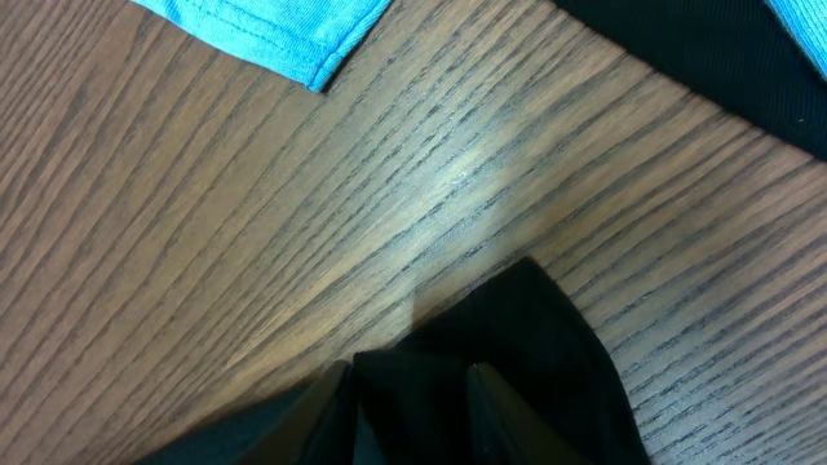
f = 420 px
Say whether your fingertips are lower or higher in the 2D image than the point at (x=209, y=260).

lower

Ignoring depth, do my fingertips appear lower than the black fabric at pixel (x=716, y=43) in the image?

yes

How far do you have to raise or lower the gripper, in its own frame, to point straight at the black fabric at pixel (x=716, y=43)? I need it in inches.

up 2.8 in

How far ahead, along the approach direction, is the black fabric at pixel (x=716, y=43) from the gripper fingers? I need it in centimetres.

4.2 cm

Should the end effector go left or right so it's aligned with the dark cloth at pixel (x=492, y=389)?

right

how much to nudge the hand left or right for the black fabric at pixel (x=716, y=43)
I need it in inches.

right 3.0 in

